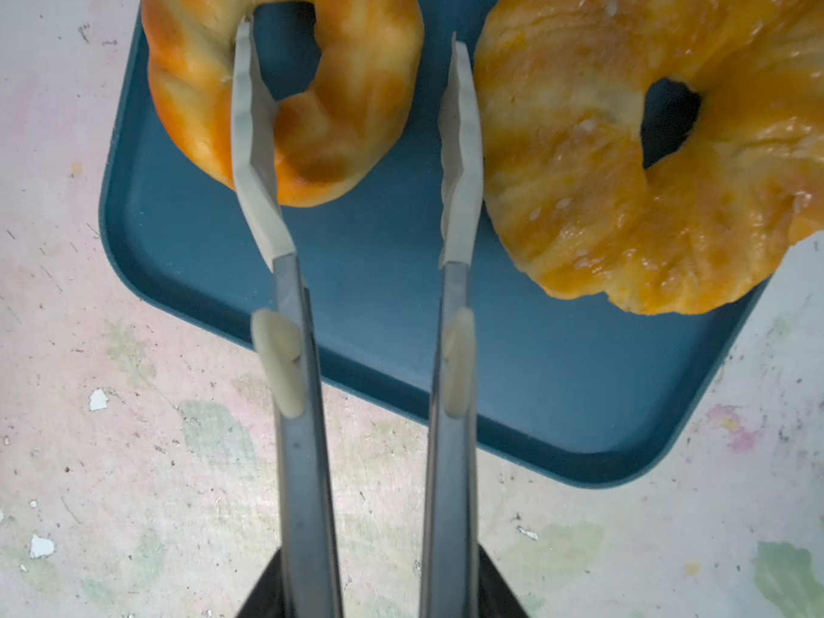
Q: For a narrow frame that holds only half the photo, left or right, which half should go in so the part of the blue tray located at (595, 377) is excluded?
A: left
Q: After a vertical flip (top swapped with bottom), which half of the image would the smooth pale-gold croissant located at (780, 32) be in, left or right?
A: right
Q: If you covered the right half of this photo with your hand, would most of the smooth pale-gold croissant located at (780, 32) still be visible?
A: no
